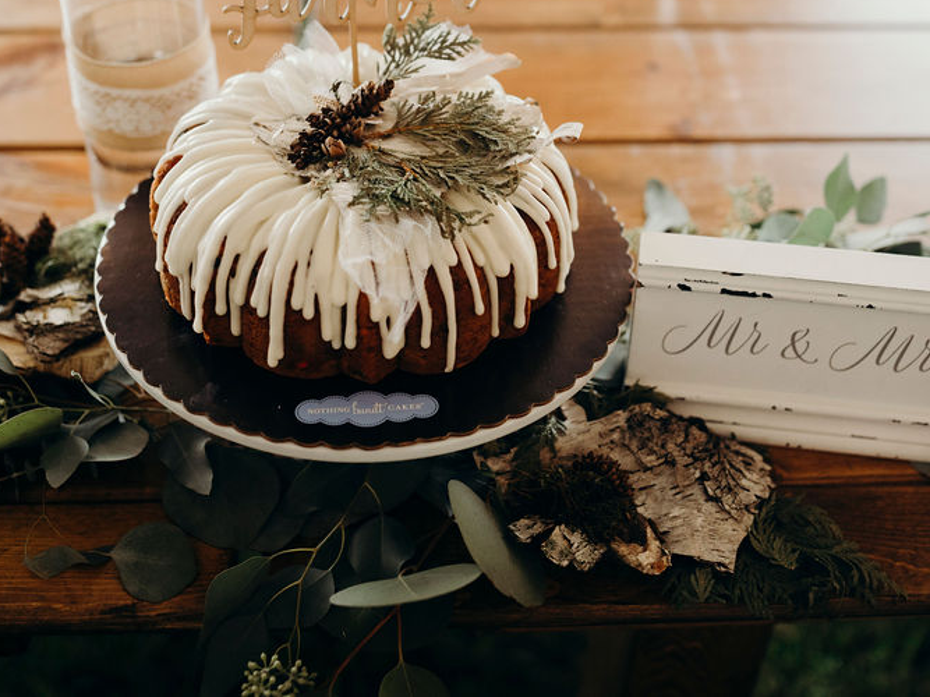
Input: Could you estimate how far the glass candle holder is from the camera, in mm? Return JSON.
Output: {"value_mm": 1257}
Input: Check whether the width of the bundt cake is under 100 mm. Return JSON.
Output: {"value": false}
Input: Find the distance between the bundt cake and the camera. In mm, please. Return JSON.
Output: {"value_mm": 1033}
